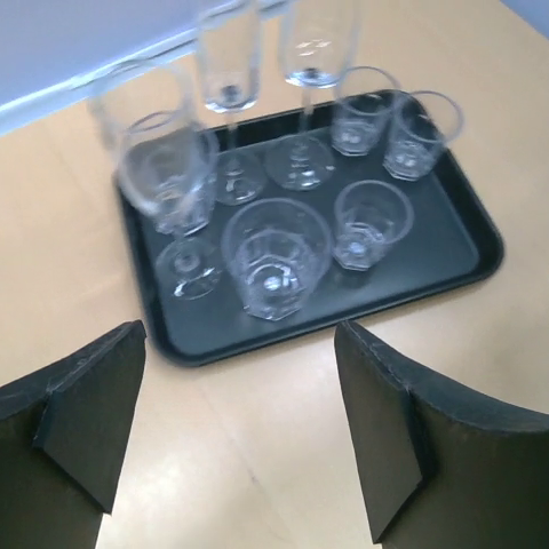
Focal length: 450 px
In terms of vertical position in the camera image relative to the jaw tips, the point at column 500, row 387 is further down.
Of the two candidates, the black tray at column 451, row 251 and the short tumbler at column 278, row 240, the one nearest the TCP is the short tumbler.
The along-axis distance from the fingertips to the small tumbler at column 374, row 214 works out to 260 mm.
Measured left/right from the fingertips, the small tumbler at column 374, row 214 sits 127 mm to the right.
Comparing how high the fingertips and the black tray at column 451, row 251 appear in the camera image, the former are lower.
